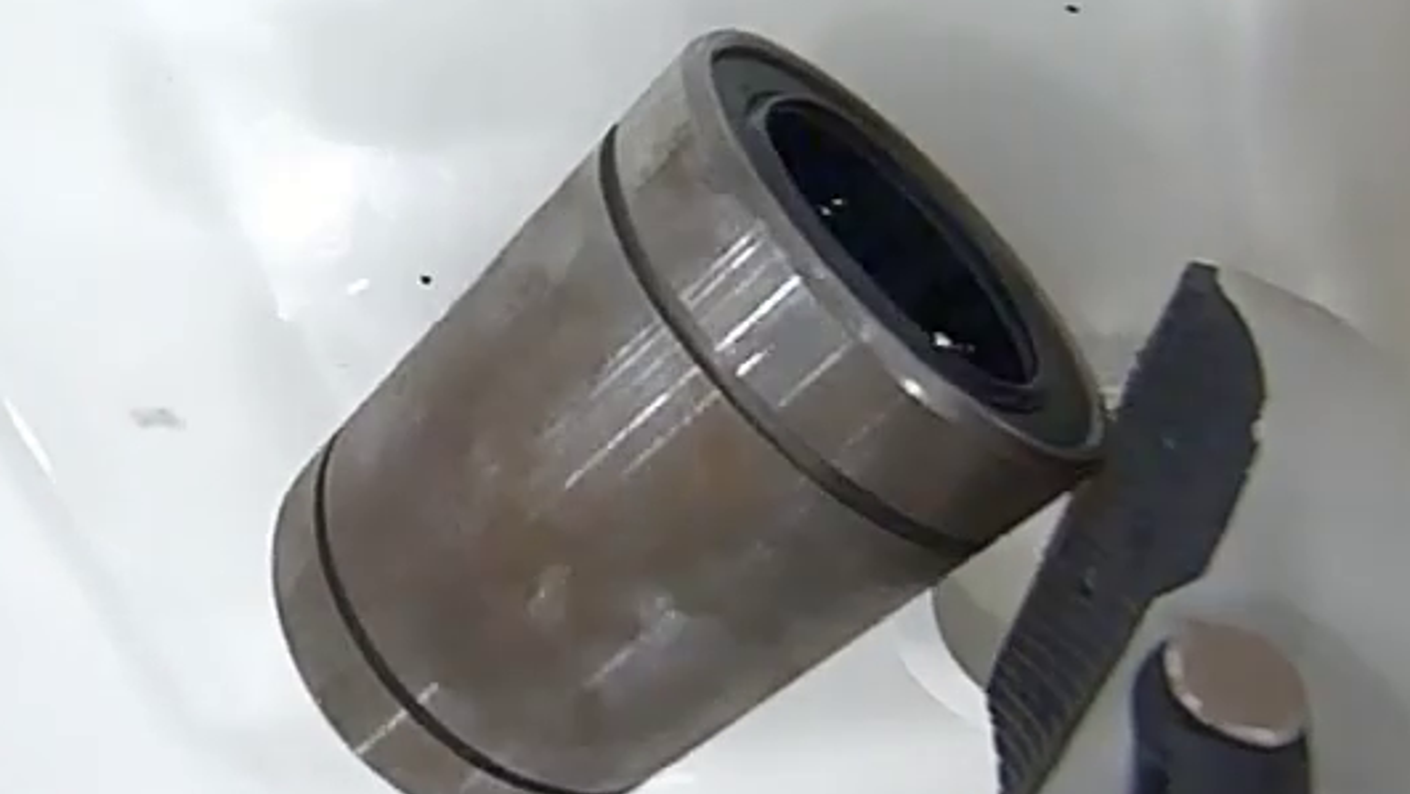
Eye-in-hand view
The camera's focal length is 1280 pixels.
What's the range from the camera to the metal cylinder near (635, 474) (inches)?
about 4.2 inches
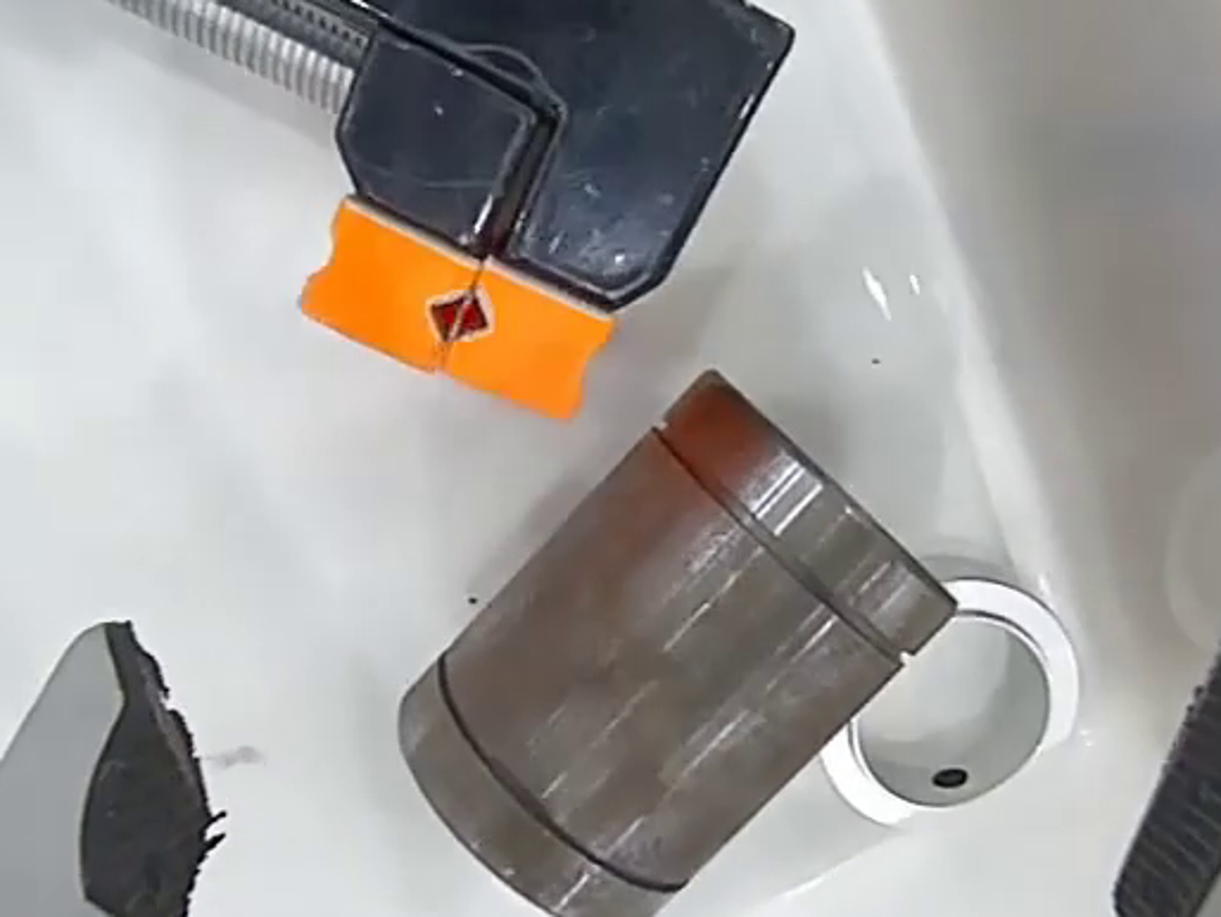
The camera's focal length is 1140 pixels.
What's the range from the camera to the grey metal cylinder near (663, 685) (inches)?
about 6.0 inches
